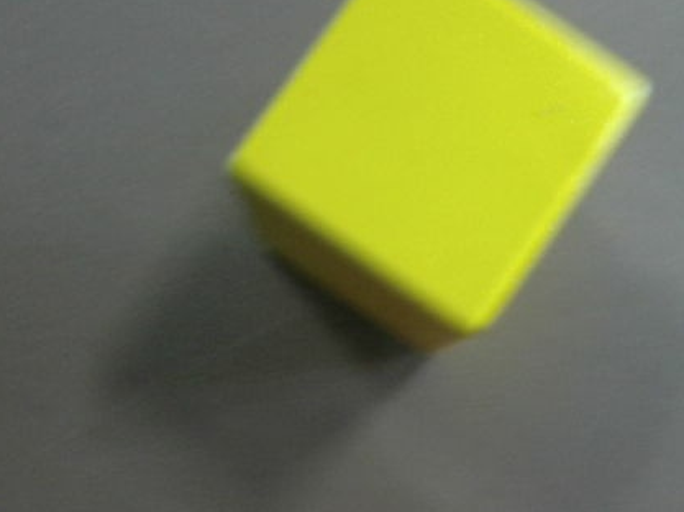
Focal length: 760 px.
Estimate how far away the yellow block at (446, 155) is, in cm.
12.2
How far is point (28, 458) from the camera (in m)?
0.166
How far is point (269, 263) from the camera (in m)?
0.169
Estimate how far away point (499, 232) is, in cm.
12.0
